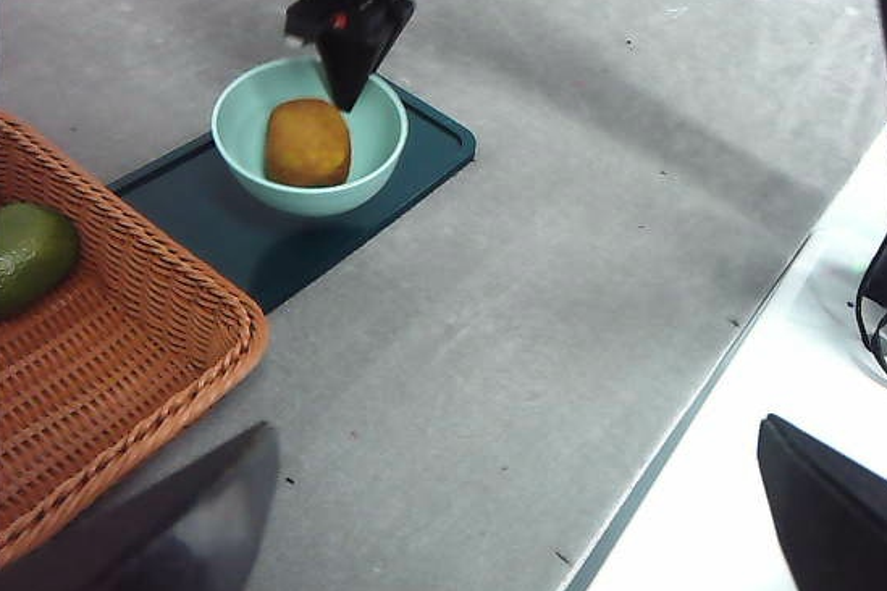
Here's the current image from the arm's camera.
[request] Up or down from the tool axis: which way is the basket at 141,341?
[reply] down
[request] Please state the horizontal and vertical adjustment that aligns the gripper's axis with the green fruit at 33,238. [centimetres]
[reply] 28.5 cm left, 6.6 cm down
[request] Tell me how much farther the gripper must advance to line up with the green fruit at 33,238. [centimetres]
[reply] 30.1 cm
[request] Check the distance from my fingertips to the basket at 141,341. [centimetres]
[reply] 39.9 cm
